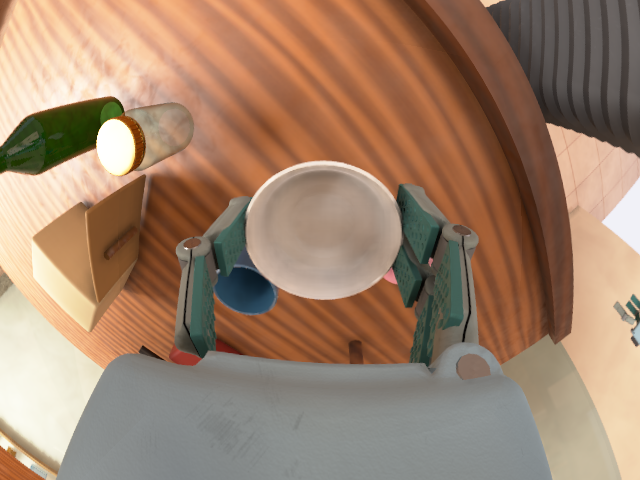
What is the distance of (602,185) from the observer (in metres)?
1.125

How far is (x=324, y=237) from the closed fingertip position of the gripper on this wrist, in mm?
19

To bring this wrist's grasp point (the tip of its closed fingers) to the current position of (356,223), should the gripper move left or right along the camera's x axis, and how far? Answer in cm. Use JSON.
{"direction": "right", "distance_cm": 1.9}

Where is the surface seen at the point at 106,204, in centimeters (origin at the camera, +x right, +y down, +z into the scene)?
(-24.3, -4.0, 22.1)

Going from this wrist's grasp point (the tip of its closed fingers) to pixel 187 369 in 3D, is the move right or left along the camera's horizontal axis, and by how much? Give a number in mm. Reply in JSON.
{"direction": "left", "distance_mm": 25}

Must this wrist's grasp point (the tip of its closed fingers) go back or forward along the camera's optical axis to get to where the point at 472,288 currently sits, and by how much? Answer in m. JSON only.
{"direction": "back", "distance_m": 0.064}

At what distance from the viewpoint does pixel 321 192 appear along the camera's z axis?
0.134 metres

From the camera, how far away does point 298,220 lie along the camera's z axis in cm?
14.3

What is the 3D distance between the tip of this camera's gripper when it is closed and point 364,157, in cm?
18.5

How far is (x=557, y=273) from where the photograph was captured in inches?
12.59

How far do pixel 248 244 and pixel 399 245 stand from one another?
3.01 inches

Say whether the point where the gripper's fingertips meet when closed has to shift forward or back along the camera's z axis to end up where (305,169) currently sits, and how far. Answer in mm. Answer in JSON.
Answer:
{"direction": "back", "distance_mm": 22}

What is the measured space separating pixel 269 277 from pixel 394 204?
76 mm

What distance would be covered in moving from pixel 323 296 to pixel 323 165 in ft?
0.248

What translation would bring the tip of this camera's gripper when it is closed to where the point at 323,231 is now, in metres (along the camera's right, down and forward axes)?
(0.000, 0.002, 0.016)

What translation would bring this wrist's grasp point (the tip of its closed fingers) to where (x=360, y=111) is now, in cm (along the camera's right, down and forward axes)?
(4.3, -13.5, 12.6)

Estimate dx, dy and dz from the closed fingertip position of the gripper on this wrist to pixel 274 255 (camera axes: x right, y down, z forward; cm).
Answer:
(-2.8, 1.5, 1.5)

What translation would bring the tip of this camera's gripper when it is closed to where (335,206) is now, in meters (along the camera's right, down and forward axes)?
(0.007, -0.012, 0.008)

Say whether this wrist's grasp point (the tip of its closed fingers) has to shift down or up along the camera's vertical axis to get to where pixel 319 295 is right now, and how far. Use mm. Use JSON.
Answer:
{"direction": "down", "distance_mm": 38}

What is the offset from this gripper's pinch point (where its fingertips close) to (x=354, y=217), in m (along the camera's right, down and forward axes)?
(0.017, -0.006, 0.011)
